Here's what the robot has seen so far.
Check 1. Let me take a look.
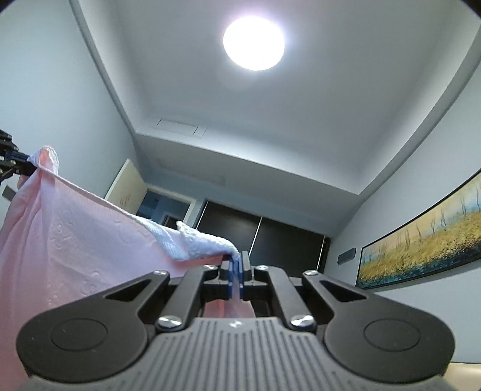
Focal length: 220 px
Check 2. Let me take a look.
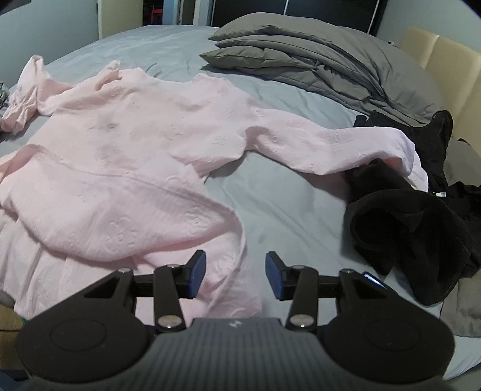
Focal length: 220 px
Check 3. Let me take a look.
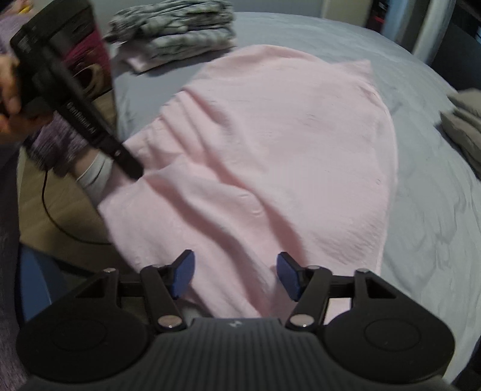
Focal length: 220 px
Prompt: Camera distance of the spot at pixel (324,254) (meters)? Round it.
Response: 0.2 m

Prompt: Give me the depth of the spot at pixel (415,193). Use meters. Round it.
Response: 0.3 m

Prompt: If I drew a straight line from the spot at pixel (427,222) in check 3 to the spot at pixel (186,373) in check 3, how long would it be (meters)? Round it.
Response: 0.4 m

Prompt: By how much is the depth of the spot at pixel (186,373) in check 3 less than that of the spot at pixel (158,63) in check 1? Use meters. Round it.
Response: 1.8 m

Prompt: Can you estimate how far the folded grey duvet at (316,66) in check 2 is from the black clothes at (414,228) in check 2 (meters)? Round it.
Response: 0.6 m

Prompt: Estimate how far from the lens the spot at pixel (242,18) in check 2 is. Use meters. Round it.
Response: 0.6 m

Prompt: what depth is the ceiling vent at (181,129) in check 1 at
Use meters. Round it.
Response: 2.5 m

